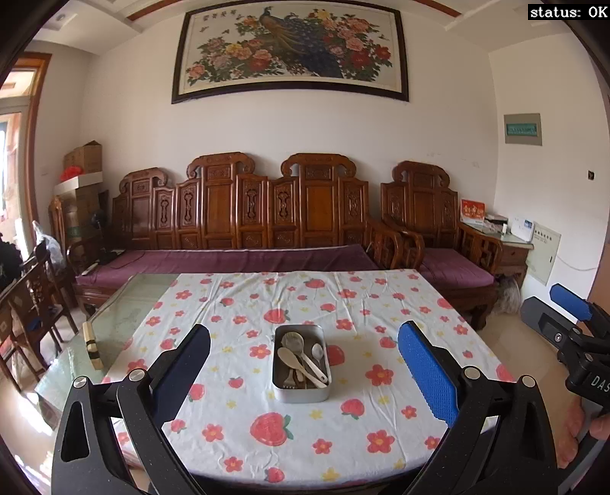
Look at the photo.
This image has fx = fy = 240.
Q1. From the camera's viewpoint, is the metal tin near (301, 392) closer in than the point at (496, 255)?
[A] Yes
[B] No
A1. A

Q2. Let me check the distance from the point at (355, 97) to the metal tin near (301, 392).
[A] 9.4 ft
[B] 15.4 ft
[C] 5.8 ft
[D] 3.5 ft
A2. C

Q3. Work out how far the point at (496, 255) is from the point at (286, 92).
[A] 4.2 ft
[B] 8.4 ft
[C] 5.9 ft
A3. C

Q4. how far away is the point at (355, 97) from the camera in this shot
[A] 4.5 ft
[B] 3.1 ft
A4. A

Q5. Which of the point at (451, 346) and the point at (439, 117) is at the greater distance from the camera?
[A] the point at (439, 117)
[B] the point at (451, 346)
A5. A

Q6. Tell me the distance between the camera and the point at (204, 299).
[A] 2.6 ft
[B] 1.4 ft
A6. A

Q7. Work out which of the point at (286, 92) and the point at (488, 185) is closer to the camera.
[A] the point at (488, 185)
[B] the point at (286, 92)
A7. B

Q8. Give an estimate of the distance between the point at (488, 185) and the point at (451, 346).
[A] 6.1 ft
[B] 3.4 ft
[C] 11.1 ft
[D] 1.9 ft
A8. A

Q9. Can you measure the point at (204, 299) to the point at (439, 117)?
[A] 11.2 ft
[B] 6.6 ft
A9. B

